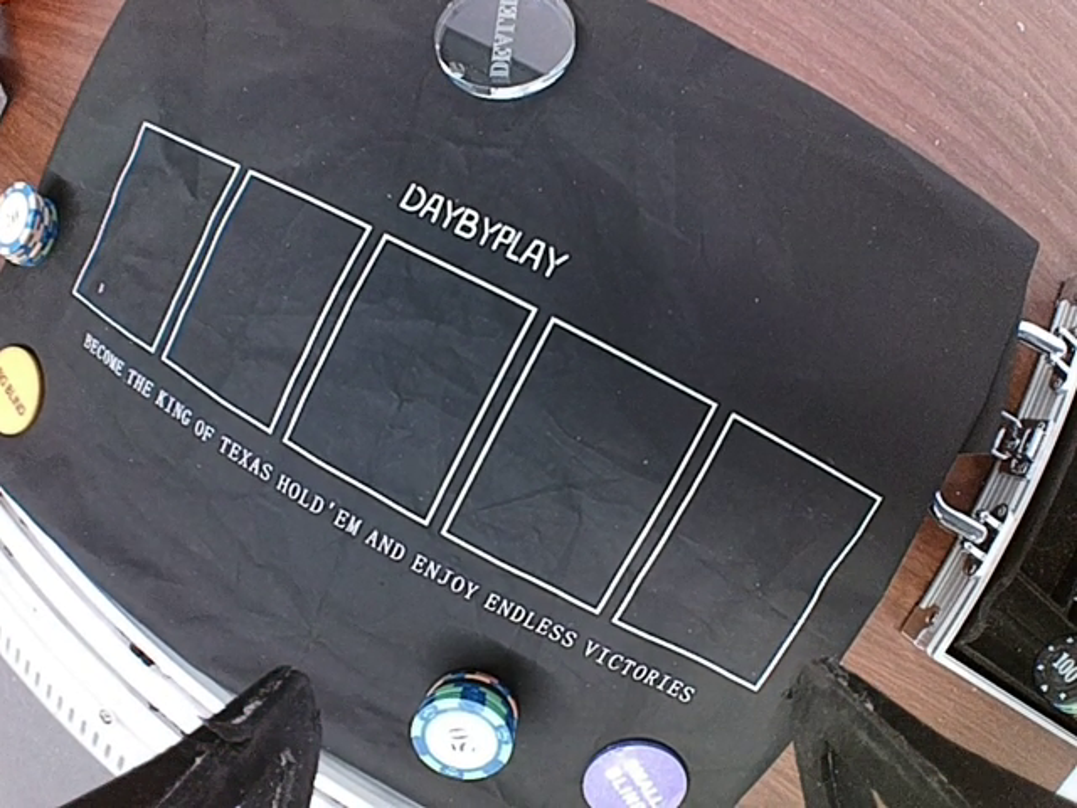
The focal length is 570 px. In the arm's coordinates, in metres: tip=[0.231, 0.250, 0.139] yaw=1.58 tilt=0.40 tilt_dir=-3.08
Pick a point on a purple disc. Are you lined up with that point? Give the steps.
Purple disc: pixel (633, 773)
Going straight down, the gripper lands at: (560, 539)
Error right in the picture: about 0.031 m
Error up in the picture: about -0.111 m
Picture right, in the arm's axes = (cos(yaw), sin(yaw)) = (cos(1.58), sin(1.58)) = (-0.009, 1.000)
Picture up, in the arm's axes = (-sin(yaw), cos(yaw)) = (-1.000, -0.009)
Move = error right * picture right + error up * picture up = 0.031 * (-0.009, 1.000) + (-0.111) * (-1.000, -0.009) = (0.111, 0.032) m
Goal = tip + move = (0.231, 0.250) + (0.111, 0.032) = (0.342, 0.282) m
Distance to move = sqrt(0.111^2 + 0.032^2) = 0.116 m
Lined up (within 0.02 m)? 0.116 >= 0.02, so no
